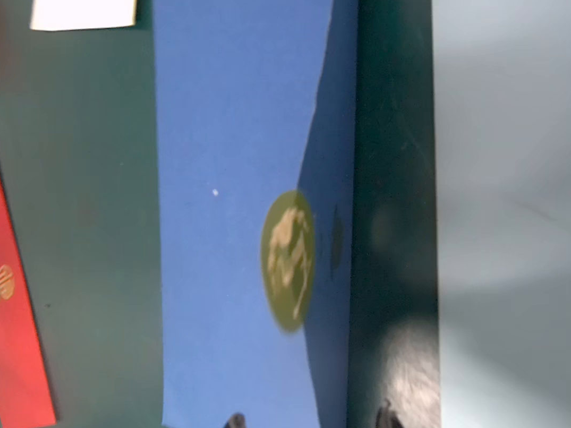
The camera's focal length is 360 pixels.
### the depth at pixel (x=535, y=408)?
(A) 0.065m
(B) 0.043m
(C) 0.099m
C

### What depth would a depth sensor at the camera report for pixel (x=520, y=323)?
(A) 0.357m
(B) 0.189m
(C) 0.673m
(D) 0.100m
D

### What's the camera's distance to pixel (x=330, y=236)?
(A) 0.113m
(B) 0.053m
A

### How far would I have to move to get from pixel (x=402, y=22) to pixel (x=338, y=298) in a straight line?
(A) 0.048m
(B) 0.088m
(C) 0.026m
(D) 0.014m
B

